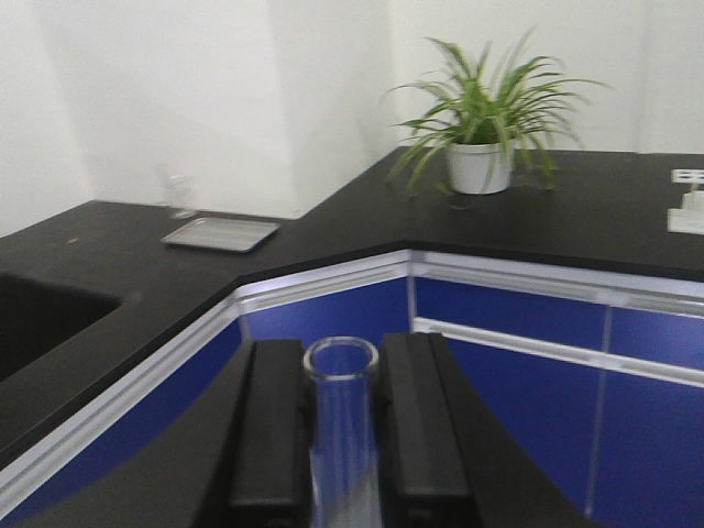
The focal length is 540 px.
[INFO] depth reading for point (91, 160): 151.1 cm
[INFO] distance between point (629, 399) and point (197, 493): 117.5 cm
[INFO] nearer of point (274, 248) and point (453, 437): point (453, 437)
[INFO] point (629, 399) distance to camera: 105.4 cm
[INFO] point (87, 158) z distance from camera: 152.0 cm
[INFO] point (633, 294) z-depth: 96.6 cm
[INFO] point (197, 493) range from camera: 6.6 cm
